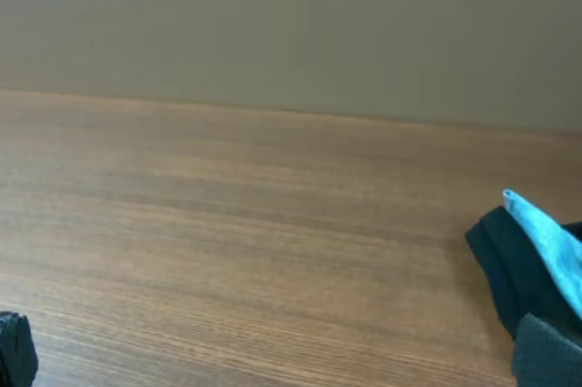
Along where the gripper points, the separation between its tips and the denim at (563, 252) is 0.222 m.
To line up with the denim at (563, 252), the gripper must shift right.
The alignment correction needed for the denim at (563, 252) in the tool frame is 0.195 m to the right and 0.140 m down.
